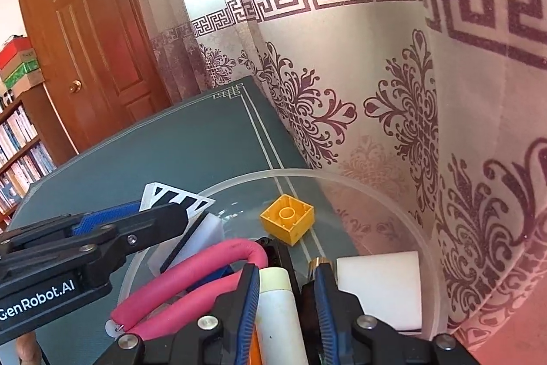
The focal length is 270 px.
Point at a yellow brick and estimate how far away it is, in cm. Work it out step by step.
Pixel: (287, 218)
Endpoints: (271, 203), (305, 233)
Apparent size = sqrt((305 - 271)^2 + (233 - 203)^2) = 45 px
True size ≈ 3.8 cm
Distance = focal length * true size / apparent size = 270 * 3.8 / 45 = 22.8 cm
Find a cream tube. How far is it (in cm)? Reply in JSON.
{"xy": [286, 341], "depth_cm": 12.5}
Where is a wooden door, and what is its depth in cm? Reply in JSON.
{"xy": [91, 36], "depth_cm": 91.7}
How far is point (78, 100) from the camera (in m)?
1.08
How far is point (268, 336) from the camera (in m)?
0.13
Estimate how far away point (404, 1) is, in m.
0.12
